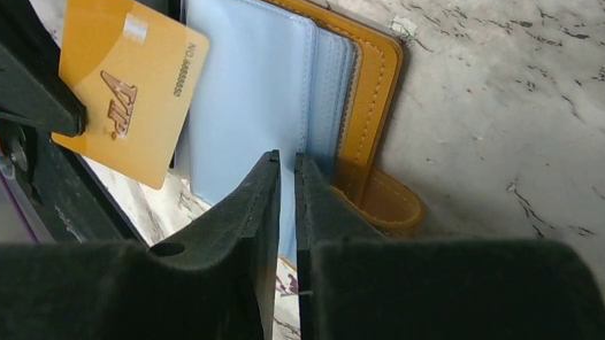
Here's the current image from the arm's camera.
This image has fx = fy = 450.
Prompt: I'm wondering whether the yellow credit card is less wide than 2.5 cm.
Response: No

